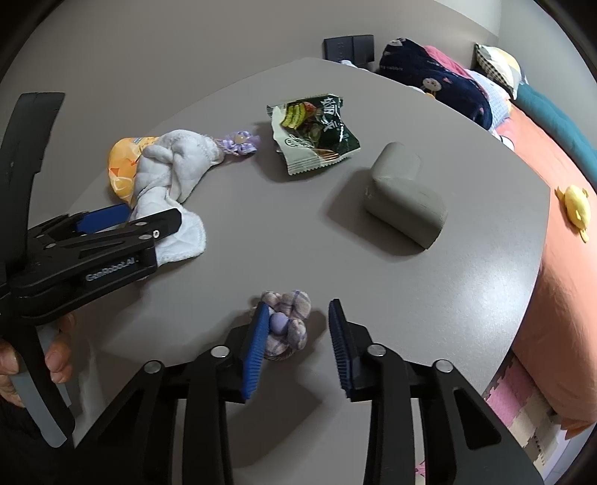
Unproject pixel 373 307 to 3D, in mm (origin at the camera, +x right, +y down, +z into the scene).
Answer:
(46, 34, 133)

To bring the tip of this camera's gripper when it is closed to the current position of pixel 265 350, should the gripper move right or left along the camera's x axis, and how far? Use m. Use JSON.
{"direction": "left", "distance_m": 0.020}

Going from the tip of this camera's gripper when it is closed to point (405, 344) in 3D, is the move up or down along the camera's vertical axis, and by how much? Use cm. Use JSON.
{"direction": "down", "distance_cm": 2.0}

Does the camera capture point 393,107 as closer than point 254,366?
No

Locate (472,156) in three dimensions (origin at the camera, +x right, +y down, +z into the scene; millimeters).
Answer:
(194, -105, 184)

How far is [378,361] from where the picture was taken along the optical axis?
0.071m

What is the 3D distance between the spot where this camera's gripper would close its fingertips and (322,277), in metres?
0.029

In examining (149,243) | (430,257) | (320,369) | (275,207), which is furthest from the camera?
(275,207)

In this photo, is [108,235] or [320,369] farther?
[320,369]

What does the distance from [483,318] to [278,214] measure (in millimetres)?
171

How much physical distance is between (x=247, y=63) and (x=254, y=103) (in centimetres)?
14.3

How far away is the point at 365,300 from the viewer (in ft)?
0.444

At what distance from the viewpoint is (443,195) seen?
0.538 ft

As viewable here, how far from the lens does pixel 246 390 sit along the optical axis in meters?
0.065

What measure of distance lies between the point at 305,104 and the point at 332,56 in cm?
35.0

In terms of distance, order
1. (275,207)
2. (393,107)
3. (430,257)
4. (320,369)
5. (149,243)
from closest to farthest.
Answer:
(149,243)
(320,369)
(430,257)
(275,207)
(393,107)

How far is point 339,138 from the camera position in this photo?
0.167 meters

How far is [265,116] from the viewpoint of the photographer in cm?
24.2

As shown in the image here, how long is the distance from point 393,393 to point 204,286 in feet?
0.446

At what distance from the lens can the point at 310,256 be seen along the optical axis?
0.153m

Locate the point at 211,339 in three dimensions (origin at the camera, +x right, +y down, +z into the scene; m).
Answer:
(-0.056, 0.057, 0.134)

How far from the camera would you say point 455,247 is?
0.143 metres

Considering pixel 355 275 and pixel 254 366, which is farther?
pixel 355 275

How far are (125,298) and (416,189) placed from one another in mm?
239

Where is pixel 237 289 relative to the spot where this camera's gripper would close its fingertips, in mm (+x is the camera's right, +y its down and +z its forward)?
(-42, -11, 19)

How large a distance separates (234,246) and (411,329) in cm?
13.3

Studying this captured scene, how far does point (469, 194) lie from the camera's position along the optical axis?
162mm
